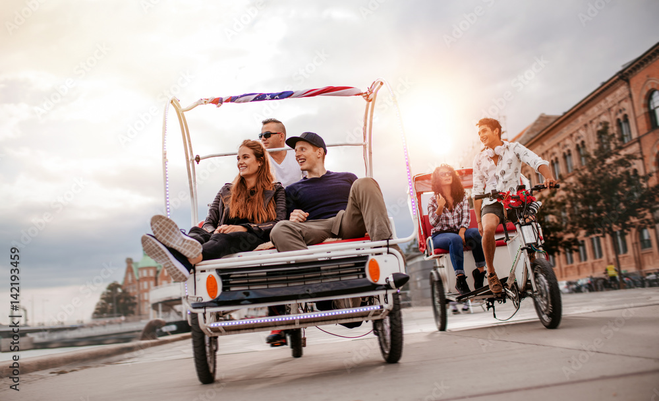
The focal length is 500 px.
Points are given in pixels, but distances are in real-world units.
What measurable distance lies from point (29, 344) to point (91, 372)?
0.79 m

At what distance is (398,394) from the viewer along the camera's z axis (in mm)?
2646

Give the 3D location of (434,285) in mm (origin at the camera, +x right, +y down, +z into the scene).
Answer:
(1491, 1210, 7160)

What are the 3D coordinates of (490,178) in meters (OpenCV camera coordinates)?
(1.91, -0.26, 6.00)

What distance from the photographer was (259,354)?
657cm

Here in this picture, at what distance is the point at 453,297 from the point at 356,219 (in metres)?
3.25

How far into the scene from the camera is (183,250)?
344 cm

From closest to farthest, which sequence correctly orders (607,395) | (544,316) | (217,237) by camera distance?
(607,395)
(217,237)
(544,316)

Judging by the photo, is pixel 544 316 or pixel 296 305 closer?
pixel 296 305

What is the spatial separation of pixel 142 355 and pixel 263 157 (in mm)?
5561

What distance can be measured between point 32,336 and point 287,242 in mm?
5994

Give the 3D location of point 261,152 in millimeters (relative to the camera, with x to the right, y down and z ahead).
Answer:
(-660, -473, 4934)

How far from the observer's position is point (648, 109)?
3073 centimetres

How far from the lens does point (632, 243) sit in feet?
105

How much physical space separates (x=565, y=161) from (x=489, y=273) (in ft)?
136

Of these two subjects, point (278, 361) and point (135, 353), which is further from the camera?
point (135, 353)

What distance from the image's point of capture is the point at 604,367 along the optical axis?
2764 millimetres

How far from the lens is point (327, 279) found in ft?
11.8

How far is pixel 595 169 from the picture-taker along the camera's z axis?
26.0m

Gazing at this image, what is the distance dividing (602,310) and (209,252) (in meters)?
5.70

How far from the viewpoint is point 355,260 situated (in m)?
3.59

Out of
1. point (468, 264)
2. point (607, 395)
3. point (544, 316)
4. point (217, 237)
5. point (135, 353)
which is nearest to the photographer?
point (607, 395)

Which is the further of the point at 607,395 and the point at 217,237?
the point at 217,237
